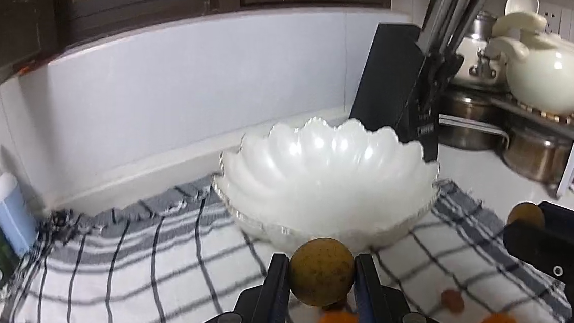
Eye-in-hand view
(1) Getting the brownish-yellow fruit near (323, 265) to the checked cloth near (154, 267) means moving it which way on screen, right or left?
Solution: left
(2) The knife block near (393, 86) stays where it is. Does the checked cloth near (154, 267) need to be moved left or right to reach it?
Solution: right
(3) Which horizontal direction in the frame leads the white scalloped bowl near (345, 183) to the checked cloth near (154, 267)?
Solution: left
(4) In the robot's view, is the brownish-yellow fruit near (323, 265) narrower than 5.1 centimeters? Return a boolean.
Solution: true
(5) In camera depth, does carrying the knife block near (393, 86) to the brownish-yellow fruit near (323, 265) take it farther from the lens or closer to the lens?
Solution: closer
(6) The brownish-yellow fruit near (323, 265) stays put; to reach it, must the white scalloped bowl near (345, 183) move farther from the camera or closer to it?
Solution: closer
